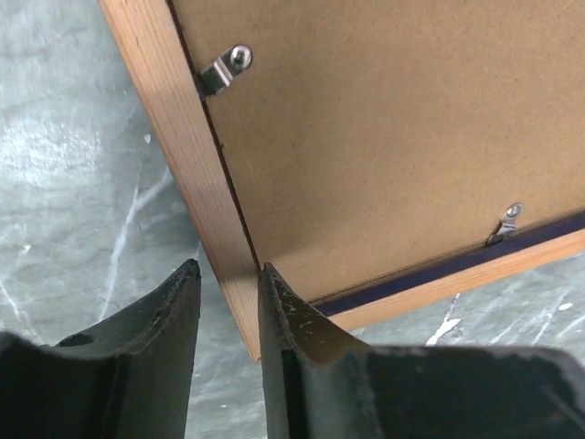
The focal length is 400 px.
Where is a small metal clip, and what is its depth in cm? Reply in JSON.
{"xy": [506, 229], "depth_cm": 17.4}
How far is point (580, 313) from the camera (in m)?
0.246
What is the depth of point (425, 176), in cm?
14.8
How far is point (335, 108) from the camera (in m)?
0.126
